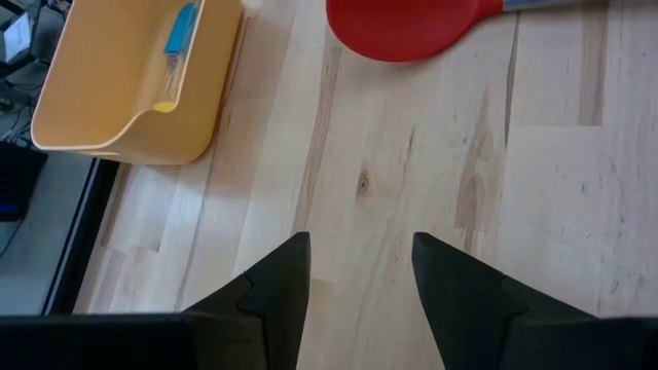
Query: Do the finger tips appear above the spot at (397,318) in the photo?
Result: yes
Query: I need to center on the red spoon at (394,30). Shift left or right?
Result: right
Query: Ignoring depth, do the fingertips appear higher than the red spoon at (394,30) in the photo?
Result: no
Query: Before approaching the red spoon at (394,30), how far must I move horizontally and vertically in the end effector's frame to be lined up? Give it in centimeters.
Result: right by 3.0 / up by 7.8
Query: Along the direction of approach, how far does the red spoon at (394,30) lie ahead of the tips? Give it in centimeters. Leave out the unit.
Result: 14.4
